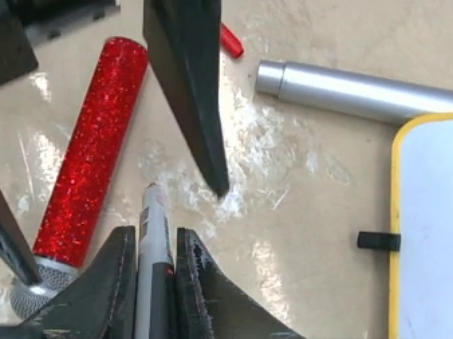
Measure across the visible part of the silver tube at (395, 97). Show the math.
True size ≈ 3.4 cm
Edge pixels: (392, 124), (398, 80)
Size in the image = √((398 − 392)² + (124 − 80)²) = 44 px
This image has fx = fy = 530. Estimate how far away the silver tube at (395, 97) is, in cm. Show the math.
Distance from the camera = focal length × true size / size in the image = 530 × 3.4 / 44 = 41.0 cm
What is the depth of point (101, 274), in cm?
10.8
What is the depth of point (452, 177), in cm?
36.6
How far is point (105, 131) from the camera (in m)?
0.408
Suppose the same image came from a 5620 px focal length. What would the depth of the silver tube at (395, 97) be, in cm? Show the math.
Distance from the camera = focal length × true size / size in the image = 5620 × 3.4 / 44 = 434.3 cm
